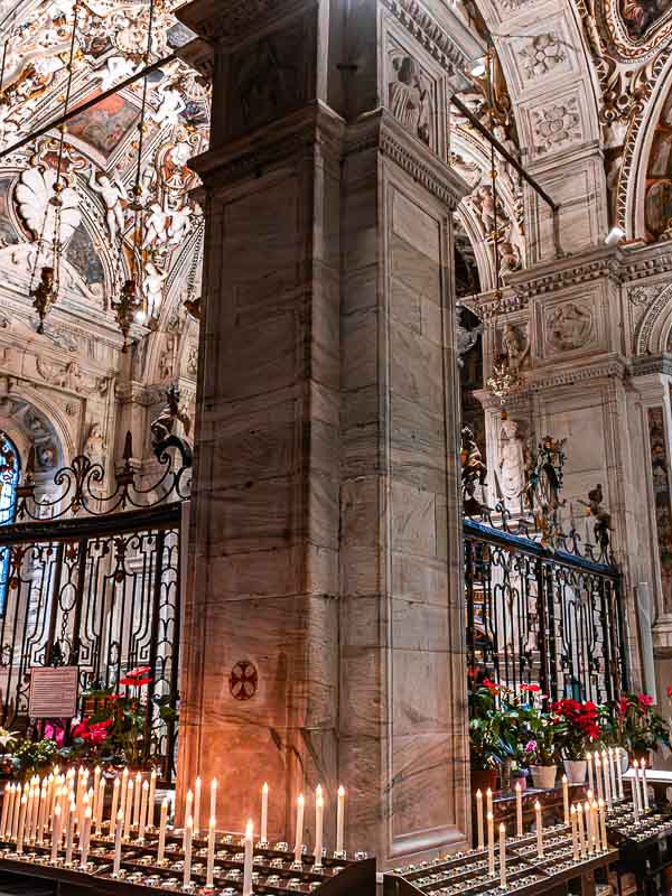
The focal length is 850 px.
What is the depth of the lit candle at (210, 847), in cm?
313.8
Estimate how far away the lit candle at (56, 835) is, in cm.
335.9
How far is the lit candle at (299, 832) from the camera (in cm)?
332.3
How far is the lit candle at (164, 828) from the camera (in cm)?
327.0
